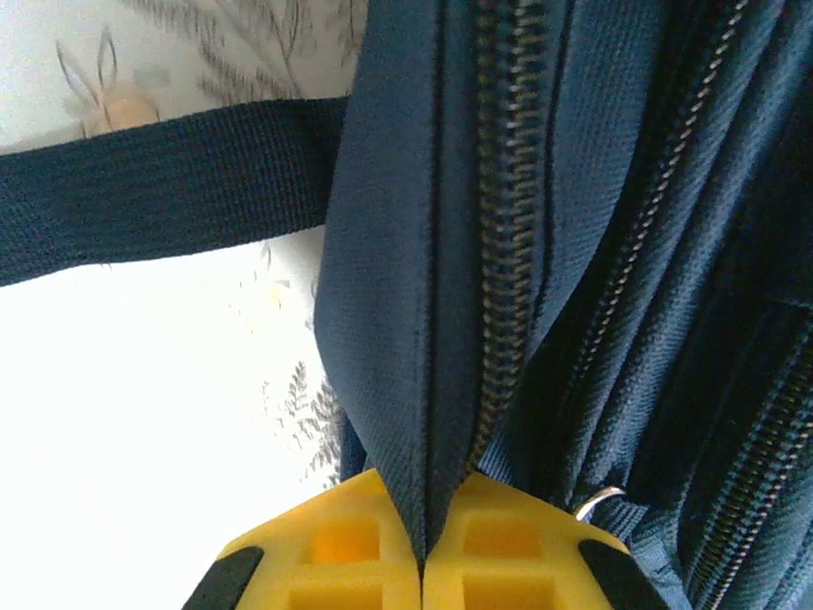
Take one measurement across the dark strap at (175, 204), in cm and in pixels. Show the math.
Real size ~ 2.8 cm
Edges: (159, 123), (185, 254)
Apparent size = sqrt((185 - 159)**2 + (254 - 123)**2) = 134 px
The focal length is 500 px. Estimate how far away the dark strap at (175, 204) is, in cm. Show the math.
Depth = focal length * real size / apparent size = 500 * 2.8 / 134 = 10.4 cm
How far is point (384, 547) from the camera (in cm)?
6.6
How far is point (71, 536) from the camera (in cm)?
13.2
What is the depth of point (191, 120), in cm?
10.4
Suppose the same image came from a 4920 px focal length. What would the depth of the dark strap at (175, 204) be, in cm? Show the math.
Depth = focal length * real size / apparent size = 4920 * 2.8 / 134 = 102.8 cm
